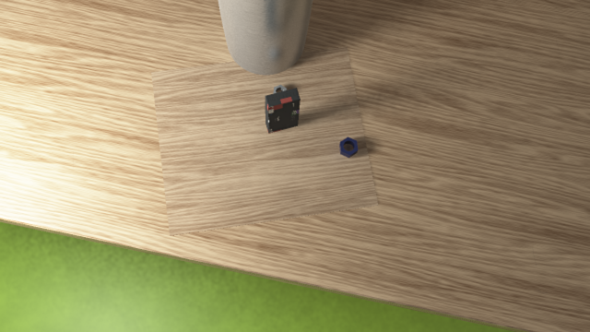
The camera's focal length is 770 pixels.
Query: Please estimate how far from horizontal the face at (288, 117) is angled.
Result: 90°
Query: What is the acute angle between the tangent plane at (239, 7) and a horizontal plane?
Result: 89°
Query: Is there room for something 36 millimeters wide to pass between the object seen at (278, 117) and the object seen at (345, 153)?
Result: yes
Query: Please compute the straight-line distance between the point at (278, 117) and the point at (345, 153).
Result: 116 millimeters
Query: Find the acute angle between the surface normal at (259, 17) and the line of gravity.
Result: 89°
